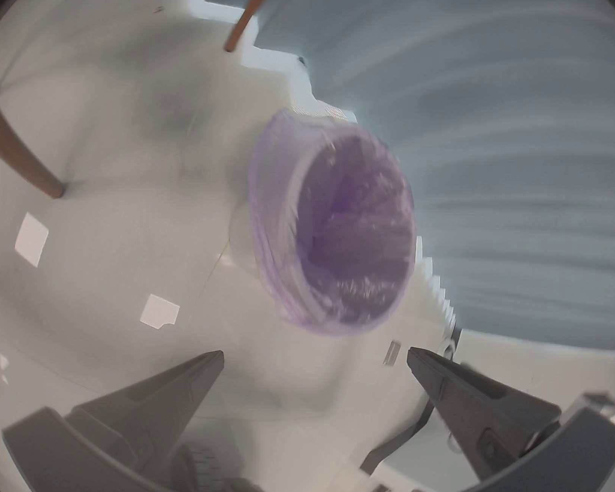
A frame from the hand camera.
How far is point (316, 419) from where the picture was taken?
50.2 centimeters
Check which of point (236, 384) and point (437, 198) is farther from the camera.
point (437, 198)
From this vantage point, how far off is point (244, 182)?
36.4 centimeters
